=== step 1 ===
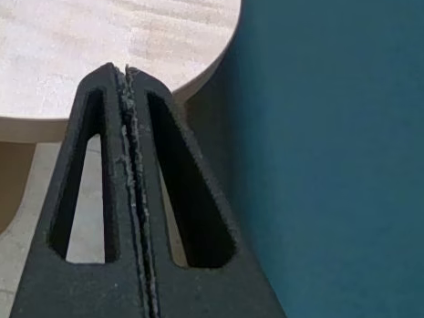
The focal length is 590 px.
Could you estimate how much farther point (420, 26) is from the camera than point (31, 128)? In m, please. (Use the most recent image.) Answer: around 0.726 metres
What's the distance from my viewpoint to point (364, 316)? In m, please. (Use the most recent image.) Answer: around 0.659 metres
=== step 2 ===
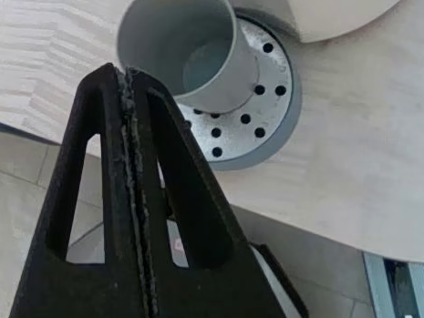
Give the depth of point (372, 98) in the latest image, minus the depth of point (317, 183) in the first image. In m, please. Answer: -0.261 metres
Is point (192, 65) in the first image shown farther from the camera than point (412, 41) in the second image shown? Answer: no
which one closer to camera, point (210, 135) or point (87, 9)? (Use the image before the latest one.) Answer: point (87, 9)
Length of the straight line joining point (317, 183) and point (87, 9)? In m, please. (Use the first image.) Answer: around 0.461 metres
